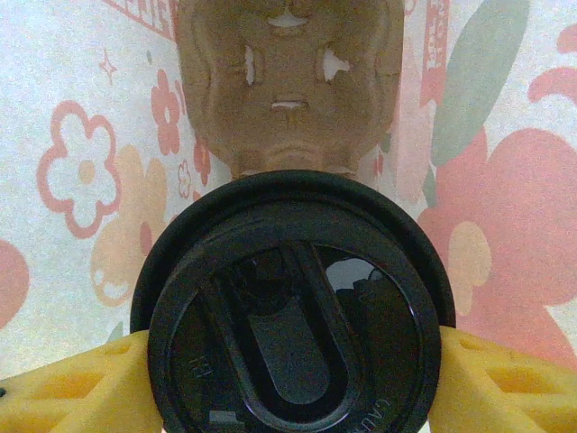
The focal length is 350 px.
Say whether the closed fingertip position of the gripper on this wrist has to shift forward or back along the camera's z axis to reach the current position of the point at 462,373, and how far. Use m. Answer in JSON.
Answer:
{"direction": "back", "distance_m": 0.023}

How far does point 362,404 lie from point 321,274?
3.4 cm

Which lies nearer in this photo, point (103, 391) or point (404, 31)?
point (103, 391)

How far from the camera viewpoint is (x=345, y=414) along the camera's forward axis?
0.275 ft

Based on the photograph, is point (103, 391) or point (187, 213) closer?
point (103, 391)

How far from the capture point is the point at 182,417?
3.28 inches

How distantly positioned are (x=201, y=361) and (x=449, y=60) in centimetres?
12.2

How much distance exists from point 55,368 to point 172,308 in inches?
1.01

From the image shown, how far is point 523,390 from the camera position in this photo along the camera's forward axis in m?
0.071

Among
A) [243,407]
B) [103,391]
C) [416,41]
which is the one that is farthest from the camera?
[416,41]

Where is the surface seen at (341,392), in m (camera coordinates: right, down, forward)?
(0.012, 0.042, 0.084)

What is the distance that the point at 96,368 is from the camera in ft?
0.236

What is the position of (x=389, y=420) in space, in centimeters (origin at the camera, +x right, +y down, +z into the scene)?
(2.4, 5.0, 8.5)

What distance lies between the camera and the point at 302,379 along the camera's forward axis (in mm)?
84

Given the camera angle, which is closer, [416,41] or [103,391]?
[103,391]

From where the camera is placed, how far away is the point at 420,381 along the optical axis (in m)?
0.083

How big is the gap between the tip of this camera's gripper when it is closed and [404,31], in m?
0.147

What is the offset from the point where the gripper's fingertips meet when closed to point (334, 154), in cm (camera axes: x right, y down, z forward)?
(2.4, -7.1, 10.8)

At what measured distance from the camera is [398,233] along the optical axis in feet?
0.303

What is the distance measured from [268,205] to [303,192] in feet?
0.033

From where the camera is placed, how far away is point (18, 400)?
62 mm

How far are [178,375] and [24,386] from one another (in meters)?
0.030

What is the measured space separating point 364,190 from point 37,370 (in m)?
0.083

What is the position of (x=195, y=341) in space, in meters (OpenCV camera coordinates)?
(-0.022, 0.029, 0.082)

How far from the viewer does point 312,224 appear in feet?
0.257

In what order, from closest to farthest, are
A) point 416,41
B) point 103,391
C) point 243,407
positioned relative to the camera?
point 103,391 < point 243,407 < point 416,41

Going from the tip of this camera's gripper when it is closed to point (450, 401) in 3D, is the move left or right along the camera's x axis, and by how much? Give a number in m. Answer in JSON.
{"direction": "right", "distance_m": 0.034}
